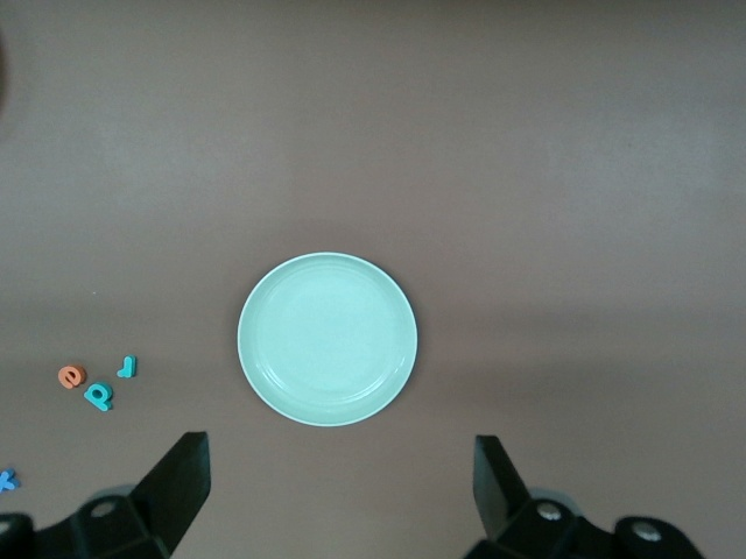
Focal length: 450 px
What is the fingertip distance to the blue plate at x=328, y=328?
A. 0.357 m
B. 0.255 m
A
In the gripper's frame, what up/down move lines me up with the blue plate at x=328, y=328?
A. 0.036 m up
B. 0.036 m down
B
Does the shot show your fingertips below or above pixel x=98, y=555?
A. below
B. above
B
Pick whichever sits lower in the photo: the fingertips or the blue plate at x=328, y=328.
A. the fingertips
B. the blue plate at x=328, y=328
A
